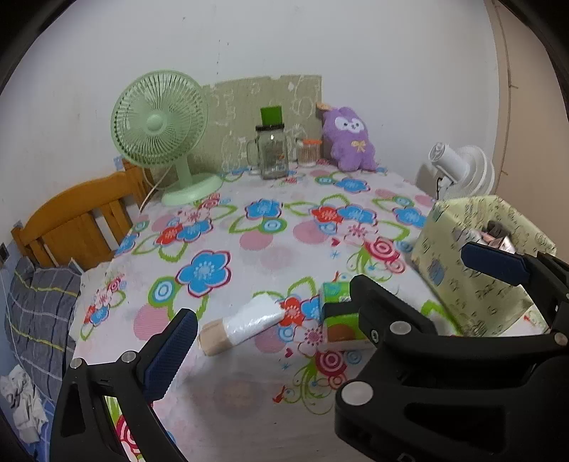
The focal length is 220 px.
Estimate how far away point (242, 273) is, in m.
0.290
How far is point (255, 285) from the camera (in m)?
0.271
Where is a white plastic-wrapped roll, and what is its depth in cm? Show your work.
Location: (241, 324)
Endpoints: (234, 314), (248, 339)
Size in pixels = √((248 - 234)² + (339 - 314)²) = 29 px
Actual size ≈ 2.9 cm
Distance = focal length × actual size / size in pixels = 220 × 2.9 / 29 = 22.0 cm
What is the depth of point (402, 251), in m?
0.297
